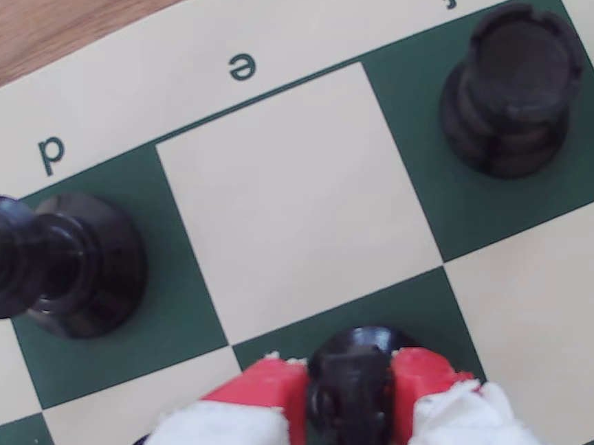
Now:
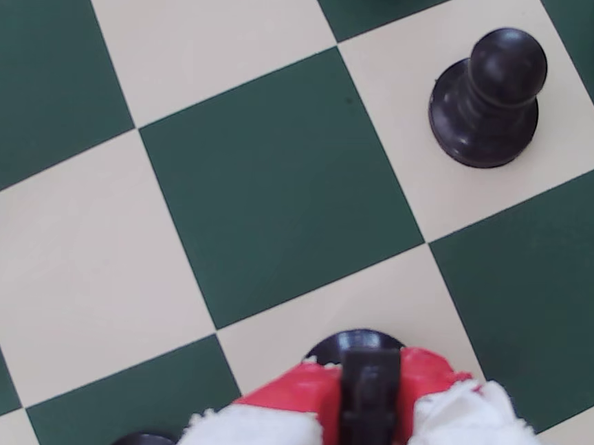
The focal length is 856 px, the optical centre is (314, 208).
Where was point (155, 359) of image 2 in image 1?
out of view
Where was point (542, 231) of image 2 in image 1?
out of view
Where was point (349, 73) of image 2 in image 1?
out of view
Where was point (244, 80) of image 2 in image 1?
out of view
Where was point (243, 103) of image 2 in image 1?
out of view
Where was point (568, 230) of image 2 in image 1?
out of view
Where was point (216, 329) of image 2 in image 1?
out of view
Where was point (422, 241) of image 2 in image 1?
out of view
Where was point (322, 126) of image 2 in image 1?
out of view
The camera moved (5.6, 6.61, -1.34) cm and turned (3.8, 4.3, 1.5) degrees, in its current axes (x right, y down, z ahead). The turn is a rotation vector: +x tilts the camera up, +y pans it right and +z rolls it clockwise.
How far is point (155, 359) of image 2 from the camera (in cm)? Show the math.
Same point in image 1: out of view, so can't triangulate
Estimated depth ≈ 13.8 cm
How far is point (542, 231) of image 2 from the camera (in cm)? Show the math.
Same point in image 1: out of view, so can't triangulate
Estimated depth ≈ 13.9 cm
